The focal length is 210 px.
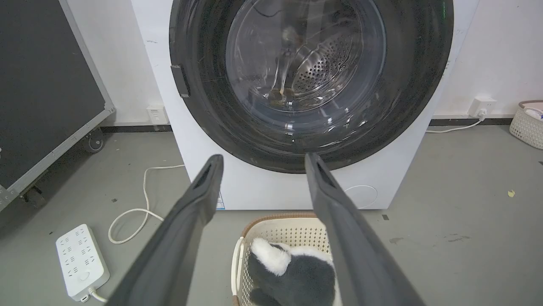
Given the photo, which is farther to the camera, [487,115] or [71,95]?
[487,115]

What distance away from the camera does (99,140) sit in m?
1.06

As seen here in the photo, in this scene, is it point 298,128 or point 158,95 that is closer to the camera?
point 298,128

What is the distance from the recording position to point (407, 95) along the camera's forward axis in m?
0.39

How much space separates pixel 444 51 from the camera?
33.4cm

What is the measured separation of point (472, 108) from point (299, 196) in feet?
3.54

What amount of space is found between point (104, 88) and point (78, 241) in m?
0.76

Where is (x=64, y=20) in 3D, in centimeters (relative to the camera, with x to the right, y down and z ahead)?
(-84.4, -52.5, 79.3)

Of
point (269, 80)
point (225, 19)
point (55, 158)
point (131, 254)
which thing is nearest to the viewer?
point (225, 19)

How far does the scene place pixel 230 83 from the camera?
44.1 centimetres

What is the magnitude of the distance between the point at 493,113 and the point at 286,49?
4.260 feet

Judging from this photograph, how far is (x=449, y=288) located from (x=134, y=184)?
1092mm

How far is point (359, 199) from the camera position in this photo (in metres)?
0.63

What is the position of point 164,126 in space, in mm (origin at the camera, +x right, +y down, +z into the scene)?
(-593, -118, 1160)

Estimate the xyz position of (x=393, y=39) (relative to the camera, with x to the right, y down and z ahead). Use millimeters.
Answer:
(218, -192, 360)

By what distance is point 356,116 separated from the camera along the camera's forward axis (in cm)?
44.1

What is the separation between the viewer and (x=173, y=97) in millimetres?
443

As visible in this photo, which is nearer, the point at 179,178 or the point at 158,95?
the point at 179,178

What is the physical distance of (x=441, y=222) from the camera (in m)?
0.65

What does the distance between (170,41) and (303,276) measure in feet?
1.70

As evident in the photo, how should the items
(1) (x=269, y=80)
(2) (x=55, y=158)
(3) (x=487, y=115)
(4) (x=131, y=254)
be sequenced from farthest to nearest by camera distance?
1. (3) (x=487, y=115)
2. (2) (x=55, y=158)
3. (4) (x=131, y=254)
4. (1) (x=269, y=80)

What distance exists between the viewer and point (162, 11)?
1.160 feet

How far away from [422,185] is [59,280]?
1220 millimetres
